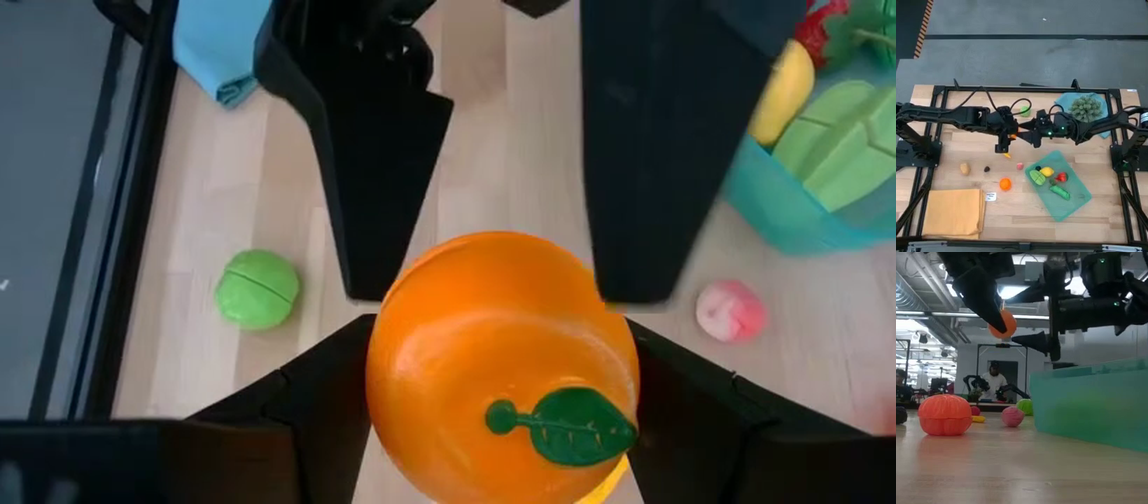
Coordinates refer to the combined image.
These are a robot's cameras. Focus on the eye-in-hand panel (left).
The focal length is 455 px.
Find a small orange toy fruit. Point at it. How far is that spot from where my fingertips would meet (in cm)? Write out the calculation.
Where the fingertips would meet: at (494, 335), depth ≈ 11.0 cm
Small orange toy fruit: at (499, 349), depth ≈ 7.2 cm
Forward = object depth − fingertip depth = 7.2 − 11.0 = -3.8 cm
Right of the fingertips ≈ -0.3 cm
Down from the fingertips ≈ -0.4 cm
Straight-line distance = √(forward² + right² + down²) = √((-3.8)² + (-0.3)² + (-0.4)²) = 3.8 cm
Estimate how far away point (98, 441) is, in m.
0.035
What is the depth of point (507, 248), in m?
0.084
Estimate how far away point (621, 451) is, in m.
0.072
